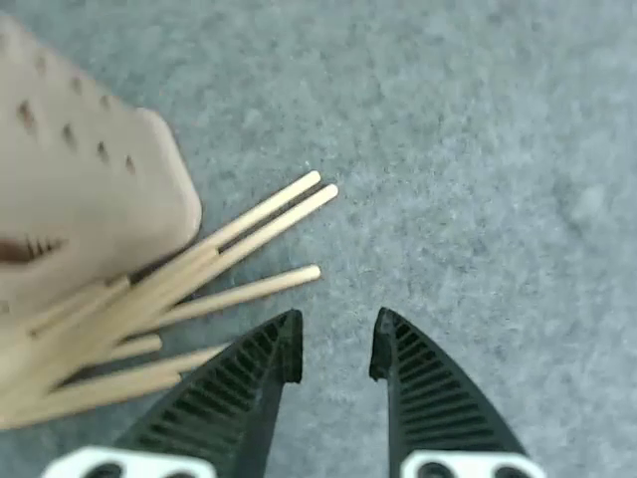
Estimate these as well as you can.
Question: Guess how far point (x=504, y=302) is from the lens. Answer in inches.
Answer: Approx. 7.2 inches

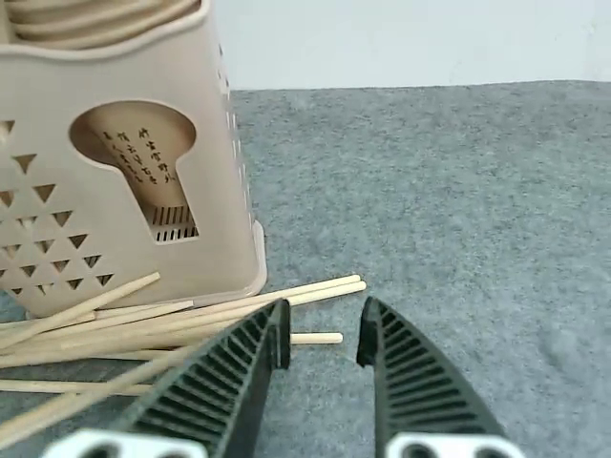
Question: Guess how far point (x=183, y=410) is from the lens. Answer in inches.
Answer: Approx. 3.3 inches

